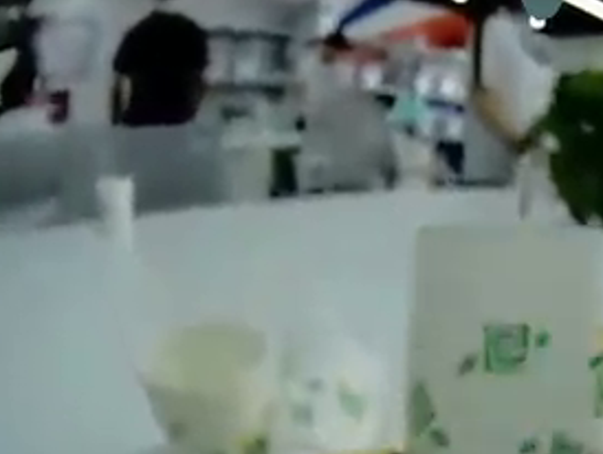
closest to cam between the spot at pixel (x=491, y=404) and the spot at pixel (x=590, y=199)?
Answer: The spot at pixel (x=491, y=404)
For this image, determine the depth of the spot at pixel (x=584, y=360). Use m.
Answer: 0.083 m
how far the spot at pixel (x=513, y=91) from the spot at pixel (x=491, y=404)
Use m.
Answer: 1.446 m
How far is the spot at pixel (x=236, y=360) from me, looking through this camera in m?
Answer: 0.233 m
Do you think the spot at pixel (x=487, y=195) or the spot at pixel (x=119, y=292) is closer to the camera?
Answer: The spot at pixel (x=119, y=292)
